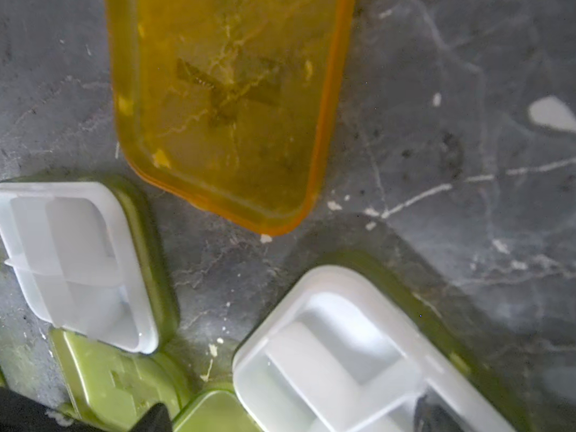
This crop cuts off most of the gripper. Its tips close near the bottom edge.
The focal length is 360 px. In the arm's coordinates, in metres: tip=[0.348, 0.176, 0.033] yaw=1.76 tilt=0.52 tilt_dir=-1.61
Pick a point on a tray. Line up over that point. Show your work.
Tray: at (351, 383)
Going straight down, the gripper lands at: (317, 397)
Error right in the image: about 0.007 m
Error up in the image: about 0.002 m
Image right, in the arm's axes = (cos(yaw), sin(yaw)) = (cos(1.76), sin(1.76)) = (-0.188, 0.982)
Image up, in the arm's axes = (-sin(yaw), cos(yaw)) = (-0.982, -0.188)
Move = error right * image right + error up * image up = 0.007 * (-0.188, 0.982) + 0.002 * (-0.982, -0.188) = (-0.003, 0.006) m
Goal = tip + move = (0.348, 0.176) + (-0.003, 0.006) = (0.345, 0.182) m
Length of the move = sqrt((-0.003)^2 + 0.006^2) = 0.007 m
Lined up already (within 0.02 m)? 0.007 < 0.02, so yes
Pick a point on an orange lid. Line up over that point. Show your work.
Orange lid: at (227, 76)
Going straight down, the gripper lands at: (317, 397)
Error right in the image: about -0.036 m
Error up in the image: about 0.079 m
Image right, in the arm's axes = (cos(yaw), sin(yaw)) = (cos(1.76), sin(1.76)) = (-0.188, 0.982)
Image up, in the arm's axes = (-sin(yaw), cos(yaw)) = (-0.982, -0.188)
Move = error right * image right + error up * image up = -0.036 * (-0.188, 0.982) + 0.079 * (-0.982, -0.188) = (-0.071, -0.050) m
Goal = tip + move = (0.348, 0.176) + (-0.071, -0.050) = (0.277, 0.126) m
Length of the move = sqrt((-0.071)^2 + (-0.050)^2) = 0.087 m
Lined up already (within 0.02 m)? 0.087 >= 0.02, so no
